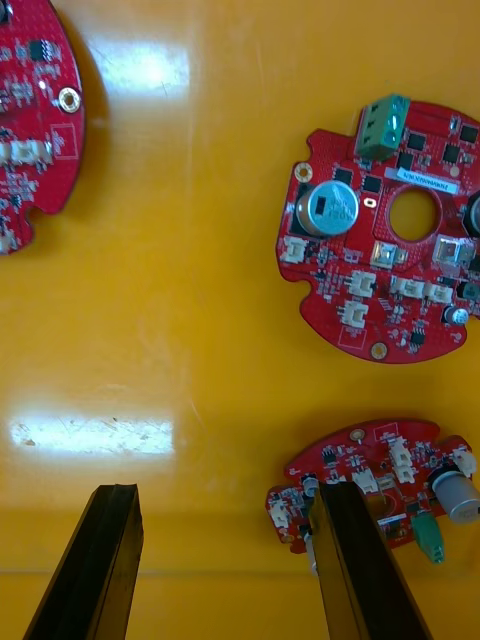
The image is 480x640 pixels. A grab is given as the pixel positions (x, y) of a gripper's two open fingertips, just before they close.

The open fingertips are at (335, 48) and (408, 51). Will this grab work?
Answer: No

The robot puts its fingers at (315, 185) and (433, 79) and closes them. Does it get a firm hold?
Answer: No

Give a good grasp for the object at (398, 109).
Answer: [[329, 125], [417, 137]]

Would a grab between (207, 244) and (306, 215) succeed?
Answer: No

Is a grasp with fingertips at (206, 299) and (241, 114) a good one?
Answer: No

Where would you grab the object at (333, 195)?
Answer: [[243, 200], [384, 232]]

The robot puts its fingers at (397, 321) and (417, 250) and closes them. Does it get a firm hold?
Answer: Yes

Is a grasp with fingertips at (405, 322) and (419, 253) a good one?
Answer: Yes

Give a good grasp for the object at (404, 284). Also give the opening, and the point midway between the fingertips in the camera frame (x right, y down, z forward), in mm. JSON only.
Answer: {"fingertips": [[405, 327], [426, 249]], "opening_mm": 29, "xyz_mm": [66, -8, 140]}

